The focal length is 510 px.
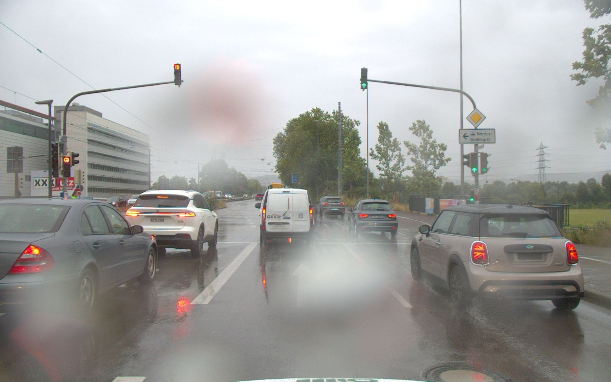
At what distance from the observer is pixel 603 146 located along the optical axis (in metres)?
16.0

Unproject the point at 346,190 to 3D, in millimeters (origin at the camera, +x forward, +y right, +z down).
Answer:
(71266, 4969, 386)

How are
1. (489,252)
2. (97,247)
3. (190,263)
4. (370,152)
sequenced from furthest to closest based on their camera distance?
(370,152) > (190,263) > (489,252) > (97,247)

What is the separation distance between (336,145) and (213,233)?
65.6 meters

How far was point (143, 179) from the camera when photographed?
40.7ft

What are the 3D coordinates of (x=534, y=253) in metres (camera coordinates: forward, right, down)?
(6.66, 2.90, 0.81)

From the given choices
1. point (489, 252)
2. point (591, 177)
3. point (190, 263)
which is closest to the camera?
point (489, 252)

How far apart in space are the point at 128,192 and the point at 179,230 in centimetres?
148

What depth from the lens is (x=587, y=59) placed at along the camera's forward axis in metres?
15.7

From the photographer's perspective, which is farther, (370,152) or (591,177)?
(370,152)

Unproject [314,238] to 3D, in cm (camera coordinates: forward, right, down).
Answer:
(1612, 14, 153)

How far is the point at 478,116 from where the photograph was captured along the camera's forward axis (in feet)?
70.7

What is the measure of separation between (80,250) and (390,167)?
44.6m

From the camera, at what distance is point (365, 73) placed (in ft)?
69.8

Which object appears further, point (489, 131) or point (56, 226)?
point (489, 131)

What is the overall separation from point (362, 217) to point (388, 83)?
574cm

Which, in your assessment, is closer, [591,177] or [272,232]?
[272,232]

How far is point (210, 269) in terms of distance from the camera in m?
14.4

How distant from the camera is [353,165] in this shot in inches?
2408

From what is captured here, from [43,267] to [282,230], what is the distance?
427 inches

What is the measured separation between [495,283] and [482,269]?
237 mm

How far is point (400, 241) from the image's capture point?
64.5ft

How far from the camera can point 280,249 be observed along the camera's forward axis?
52.4 ft
